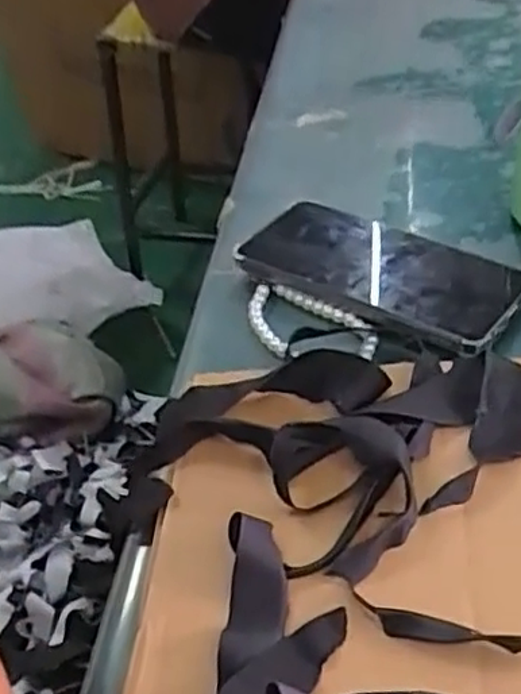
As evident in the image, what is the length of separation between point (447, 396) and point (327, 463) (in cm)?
6.8

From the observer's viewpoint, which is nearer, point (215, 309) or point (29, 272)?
point (215, 309)

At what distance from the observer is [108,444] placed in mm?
1475

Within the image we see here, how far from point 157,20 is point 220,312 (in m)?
1.47

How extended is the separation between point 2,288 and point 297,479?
1371 millimetres

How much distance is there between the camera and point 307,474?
0.35m

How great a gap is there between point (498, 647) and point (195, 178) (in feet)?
7.74

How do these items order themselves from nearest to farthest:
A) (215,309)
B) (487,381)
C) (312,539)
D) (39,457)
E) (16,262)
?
(312,539) < (487,381) < (215,309) < (39,457) < (16,262)

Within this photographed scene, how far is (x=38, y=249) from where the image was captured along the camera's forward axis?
71.53 inches

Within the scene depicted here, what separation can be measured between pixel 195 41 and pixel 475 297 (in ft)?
4.13

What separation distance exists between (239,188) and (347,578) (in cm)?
36.2

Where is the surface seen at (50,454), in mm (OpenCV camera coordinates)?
(-348, 185, 1376)

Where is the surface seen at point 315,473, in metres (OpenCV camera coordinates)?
(0.024, 0.056, 0.351)

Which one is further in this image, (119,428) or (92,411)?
(119,428)

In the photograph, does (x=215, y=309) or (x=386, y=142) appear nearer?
(x=215, y=309)

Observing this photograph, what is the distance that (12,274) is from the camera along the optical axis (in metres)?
1.63

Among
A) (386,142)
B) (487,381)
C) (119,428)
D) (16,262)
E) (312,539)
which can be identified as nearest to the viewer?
(312,539)

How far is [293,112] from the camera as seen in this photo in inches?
27.43

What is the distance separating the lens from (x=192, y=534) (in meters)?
0.34

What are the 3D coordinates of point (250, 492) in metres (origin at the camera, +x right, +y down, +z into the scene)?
(-0.004, 0.065, 0.351)

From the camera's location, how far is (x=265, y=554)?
1.004 feet

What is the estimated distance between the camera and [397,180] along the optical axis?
1.924 ft

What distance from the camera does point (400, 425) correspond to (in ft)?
1.16
